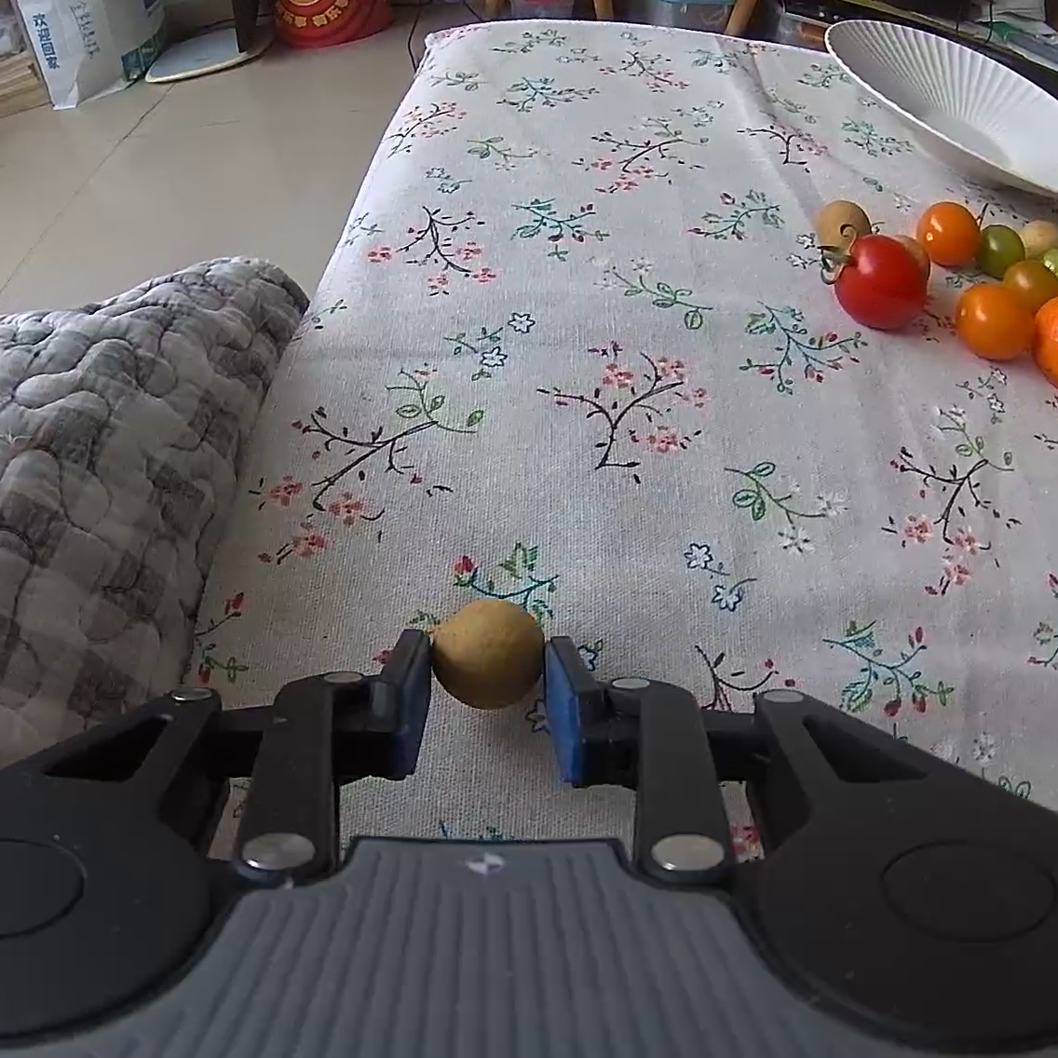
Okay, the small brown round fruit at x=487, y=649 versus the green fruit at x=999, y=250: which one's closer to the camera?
the small brown round fruit
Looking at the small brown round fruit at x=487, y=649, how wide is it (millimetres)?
roughly 24 millimetres
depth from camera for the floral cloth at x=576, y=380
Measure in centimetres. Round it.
roughly 22 centimetres
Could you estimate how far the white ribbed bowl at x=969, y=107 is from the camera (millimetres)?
roughly 325 millimetres
